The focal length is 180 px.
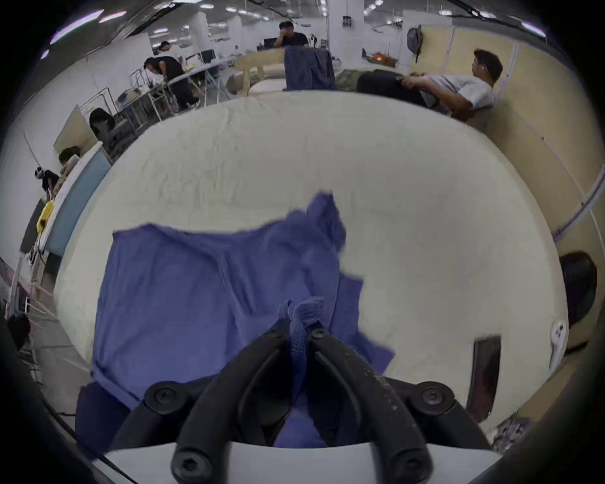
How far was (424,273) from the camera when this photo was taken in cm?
23.3

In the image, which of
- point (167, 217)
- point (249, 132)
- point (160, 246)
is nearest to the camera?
point (160, 246)

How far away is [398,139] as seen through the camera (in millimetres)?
415

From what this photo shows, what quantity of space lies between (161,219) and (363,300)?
413mm

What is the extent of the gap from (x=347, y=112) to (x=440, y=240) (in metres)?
0.51

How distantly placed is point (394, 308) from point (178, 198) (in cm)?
46.1

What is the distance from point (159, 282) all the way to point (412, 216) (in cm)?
45.2

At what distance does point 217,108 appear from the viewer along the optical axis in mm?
638

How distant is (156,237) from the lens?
286 millimetres

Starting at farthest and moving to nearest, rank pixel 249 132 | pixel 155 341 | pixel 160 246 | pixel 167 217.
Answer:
1. pixel 249 132
2. pixel 167 217
3. pixel 160 246
4. pixel 155 341

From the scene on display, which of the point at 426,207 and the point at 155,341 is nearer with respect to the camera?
the point at 155,341

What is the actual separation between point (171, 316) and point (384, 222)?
1.205 feet

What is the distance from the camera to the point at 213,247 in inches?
10.32

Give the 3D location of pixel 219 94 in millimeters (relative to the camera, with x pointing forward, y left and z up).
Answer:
(1330, 850, 1508)

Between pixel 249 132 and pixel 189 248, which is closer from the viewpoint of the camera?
pixel 189 248

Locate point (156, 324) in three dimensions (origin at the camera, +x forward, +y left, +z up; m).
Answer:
(0.207, 0.230, -0.129)

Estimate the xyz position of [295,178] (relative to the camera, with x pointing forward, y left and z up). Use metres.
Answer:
(0.339, 0.013, 0.123)

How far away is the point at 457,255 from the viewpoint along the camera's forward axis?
241 mm

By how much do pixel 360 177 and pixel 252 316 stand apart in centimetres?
30.9

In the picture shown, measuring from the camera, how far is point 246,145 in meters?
0.42

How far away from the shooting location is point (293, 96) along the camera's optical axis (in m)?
0.62

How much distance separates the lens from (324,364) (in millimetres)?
67

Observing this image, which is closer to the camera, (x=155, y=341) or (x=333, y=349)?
(x=333, y=349)
